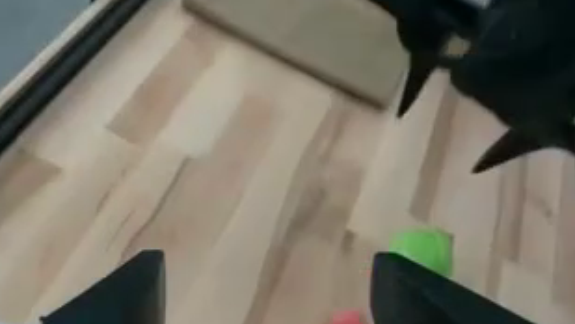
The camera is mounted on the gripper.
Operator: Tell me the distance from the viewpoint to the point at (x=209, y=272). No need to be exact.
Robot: Approximately 45 cm
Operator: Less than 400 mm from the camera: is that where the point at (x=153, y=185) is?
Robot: No
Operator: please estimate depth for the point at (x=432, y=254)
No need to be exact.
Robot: Approximately 47 cm
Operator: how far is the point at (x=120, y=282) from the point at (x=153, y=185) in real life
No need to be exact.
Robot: Approximately 40 cm
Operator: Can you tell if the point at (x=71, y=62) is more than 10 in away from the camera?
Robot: Yes
